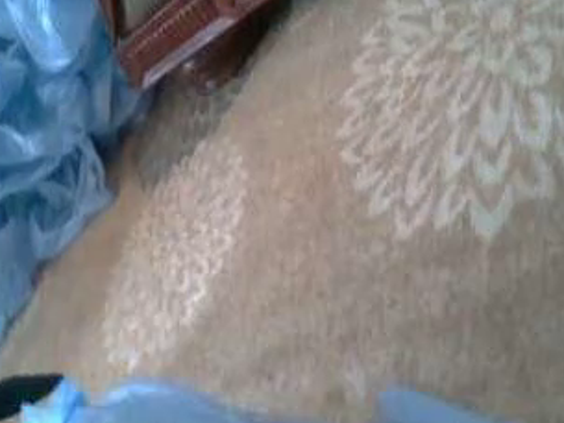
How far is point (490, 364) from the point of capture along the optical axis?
506 mm

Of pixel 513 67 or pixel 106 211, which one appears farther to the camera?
pixel 106 211

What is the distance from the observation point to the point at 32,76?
1.25m

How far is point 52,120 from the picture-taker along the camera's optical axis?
4.085 feet

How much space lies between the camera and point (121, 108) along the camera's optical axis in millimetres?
1292

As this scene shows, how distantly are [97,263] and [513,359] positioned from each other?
2.803 ft

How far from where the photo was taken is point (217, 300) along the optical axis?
2.702 ft

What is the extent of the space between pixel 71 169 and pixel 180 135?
0.29 metres

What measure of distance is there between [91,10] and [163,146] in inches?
9.27

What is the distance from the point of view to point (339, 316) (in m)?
0.65

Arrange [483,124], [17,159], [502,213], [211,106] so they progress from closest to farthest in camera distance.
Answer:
[502,213] < [483,124] < [211,106] < [17,159]

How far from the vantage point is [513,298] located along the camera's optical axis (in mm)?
524

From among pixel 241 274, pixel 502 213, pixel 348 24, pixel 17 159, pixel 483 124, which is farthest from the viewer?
pixel 17 159

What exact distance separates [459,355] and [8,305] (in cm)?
105.6

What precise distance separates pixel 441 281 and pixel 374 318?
0.08 metres

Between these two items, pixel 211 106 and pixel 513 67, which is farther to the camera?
pixel 211 106

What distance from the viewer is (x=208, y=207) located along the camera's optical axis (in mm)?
955

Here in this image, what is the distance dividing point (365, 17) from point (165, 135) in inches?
18.78

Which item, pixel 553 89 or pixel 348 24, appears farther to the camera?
pixel 348 24

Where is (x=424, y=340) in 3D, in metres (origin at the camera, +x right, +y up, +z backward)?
(0.134, -0.092, -0.565)

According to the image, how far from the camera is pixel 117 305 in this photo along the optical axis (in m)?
1.02

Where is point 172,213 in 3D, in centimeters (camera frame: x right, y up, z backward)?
(-18.7, -0.3, -103.3)

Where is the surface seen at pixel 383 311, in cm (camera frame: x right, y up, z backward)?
(10.4, -7.7, -61.6)
